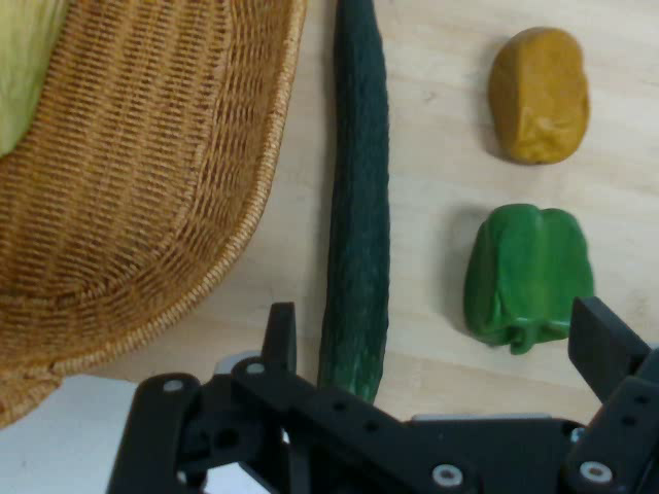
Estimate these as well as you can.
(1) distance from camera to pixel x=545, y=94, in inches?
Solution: 16
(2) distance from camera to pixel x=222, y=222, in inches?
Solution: 15
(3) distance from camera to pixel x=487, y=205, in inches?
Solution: 17
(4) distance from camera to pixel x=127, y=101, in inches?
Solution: 16
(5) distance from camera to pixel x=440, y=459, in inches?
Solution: 4
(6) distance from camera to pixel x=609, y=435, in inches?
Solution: 4
